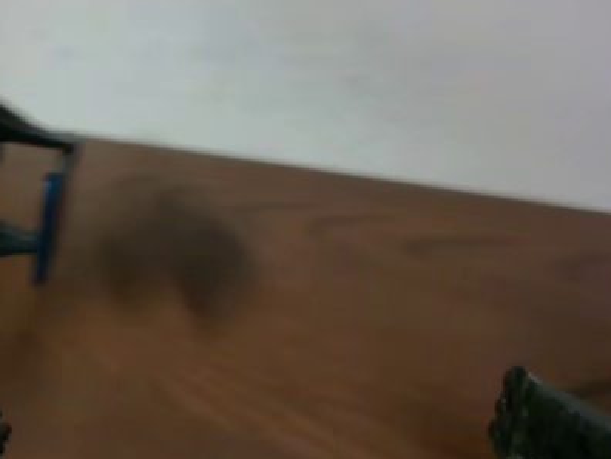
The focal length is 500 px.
- Relative to pixel [499, 382], how far back does pixel [326, 314] sit, in mm?
- It's 62 mm deeper.
- How far off is the phone at pixel [51, 220] from whoever took this picture, in mm?
- Maybe 286 mm.
- Where along the depth axis is pixel [576, 31], counting from the camera, in mm?
- Its depth is about 455 mm.
- Is the gap between the camera and pixel [205, 159] smaller than 300 mm? Yes or no?
- No
- Tell me: pixel [238, 343] or pixel [310, 62], which is nearer the camera?
- The closer one is pixel [238, 343].
